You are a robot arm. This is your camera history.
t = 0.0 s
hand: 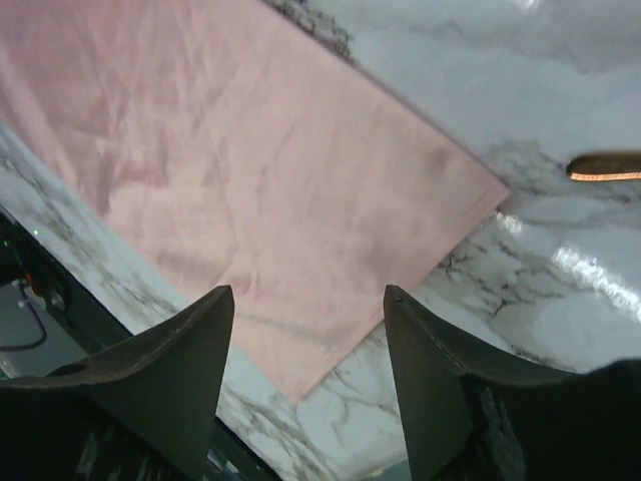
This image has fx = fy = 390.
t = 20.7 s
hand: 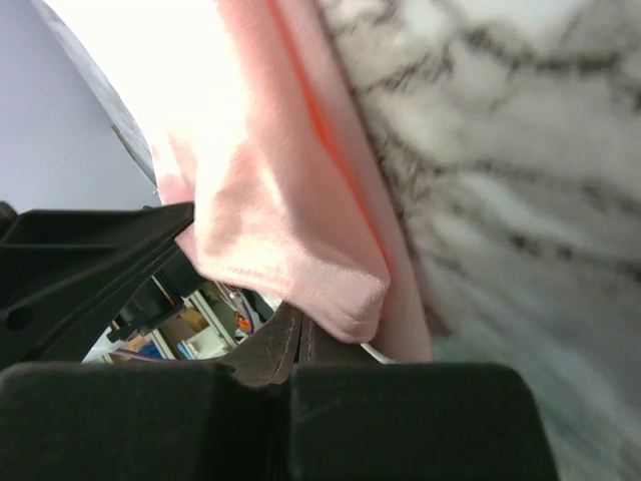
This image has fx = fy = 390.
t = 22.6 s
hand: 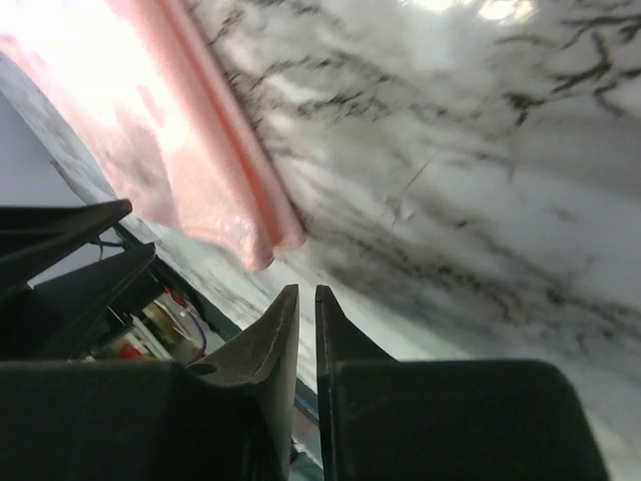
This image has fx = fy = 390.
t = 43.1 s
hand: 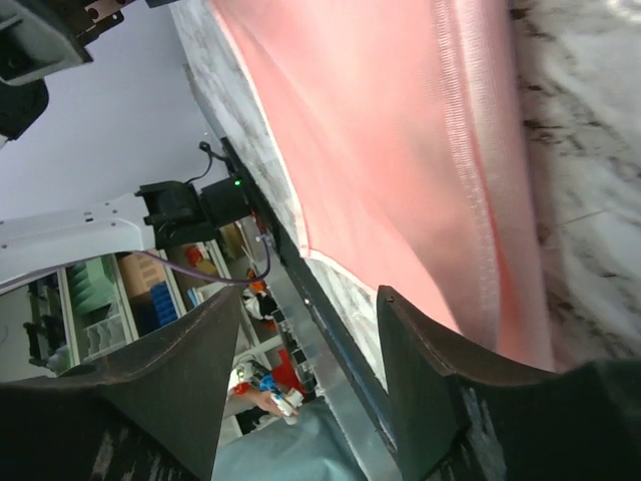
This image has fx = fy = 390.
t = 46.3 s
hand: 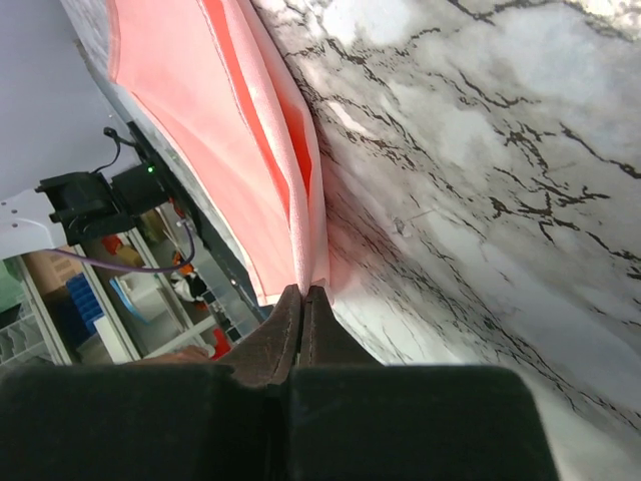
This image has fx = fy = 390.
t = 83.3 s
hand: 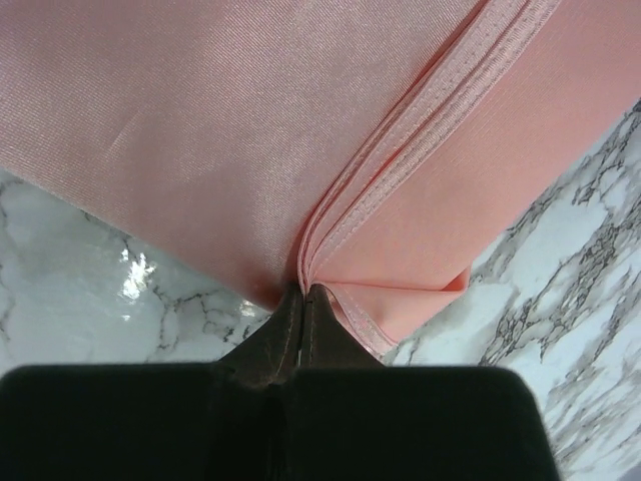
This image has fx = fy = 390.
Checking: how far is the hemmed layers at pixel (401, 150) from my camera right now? 13.0 centimetres.
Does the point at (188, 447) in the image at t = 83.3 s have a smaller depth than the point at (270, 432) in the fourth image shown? Yes.
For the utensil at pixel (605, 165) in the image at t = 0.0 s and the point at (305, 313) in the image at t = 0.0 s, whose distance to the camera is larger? The point at (305, 313) in the image at t = 0.0 s.
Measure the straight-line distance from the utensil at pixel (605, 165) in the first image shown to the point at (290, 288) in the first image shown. 18.6 centimetres.
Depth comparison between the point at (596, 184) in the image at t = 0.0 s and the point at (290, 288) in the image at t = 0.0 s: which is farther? The point at (290, 288) in the image at t = 0.0 s.
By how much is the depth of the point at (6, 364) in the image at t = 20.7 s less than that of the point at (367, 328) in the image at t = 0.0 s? 10.5 centimetres.
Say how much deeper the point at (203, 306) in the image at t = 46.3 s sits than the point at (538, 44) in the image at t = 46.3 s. 229.3 centimetres.
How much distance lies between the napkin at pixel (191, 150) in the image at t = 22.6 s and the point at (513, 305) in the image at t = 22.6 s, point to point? 10.8 centimetres.
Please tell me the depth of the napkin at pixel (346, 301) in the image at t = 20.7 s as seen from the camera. 9.3 centimetres.
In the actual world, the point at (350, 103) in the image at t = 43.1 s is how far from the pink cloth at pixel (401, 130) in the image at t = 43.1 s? 3.7 centimetres.
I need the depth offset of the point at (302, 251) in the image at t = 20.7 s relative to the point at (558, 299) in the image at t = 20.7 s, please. 3.5 centimetres.
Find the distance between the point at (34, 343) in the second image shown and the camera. 14.8 centimetres.
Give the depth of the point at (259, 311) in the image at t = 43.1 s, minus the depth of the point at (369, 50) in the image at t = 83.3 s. 220.1 centimetres.
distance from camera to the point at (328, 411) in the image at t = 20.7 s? 3.1 centimetres.
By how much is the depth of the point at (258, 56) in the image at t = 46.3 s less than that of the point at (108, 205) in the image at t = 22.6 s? 8.6 centimetres.
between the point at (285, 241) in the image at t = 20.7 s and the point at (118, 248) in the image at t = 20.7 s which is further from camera The point at (118, 248) in the image at t = 20.7 s.
